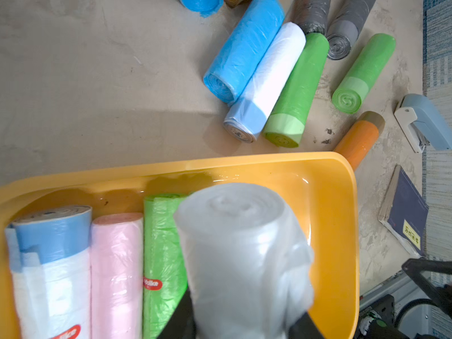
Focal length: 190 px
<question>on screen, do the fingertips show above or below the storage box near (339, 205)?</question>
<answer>Below.</answer>
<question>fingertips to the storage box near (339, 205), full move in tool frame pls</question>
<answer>0.140 metres right / 0.081 metres down / 0.152 metres forward.</answer>
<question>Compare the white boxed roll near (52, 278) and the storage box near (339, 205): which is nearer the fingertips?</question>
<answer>The white boxed roll.</answer>
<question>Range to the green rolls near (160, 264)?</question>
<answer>0.170 metres.</answer>
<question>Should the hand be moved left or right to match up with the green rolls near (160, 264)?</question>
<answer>Left.</answer>
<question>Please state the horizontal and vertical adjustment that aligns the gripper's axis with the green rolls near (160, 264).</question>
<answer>0.072 metres left / 0.064 metres down.</answer>
